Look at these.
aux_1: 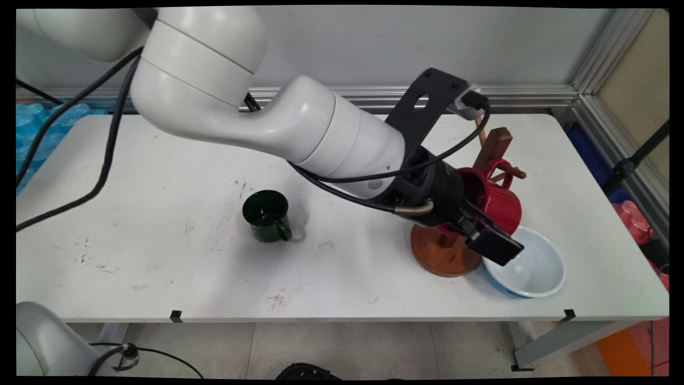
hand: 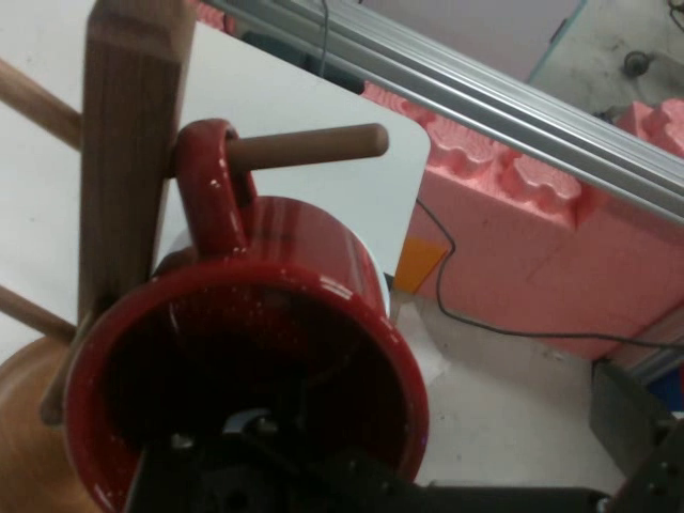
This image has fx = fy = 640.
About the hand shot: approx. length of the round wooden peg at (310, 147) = 4.6 centimeters
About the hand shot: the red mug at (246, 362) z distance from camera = 26.3 centimeters
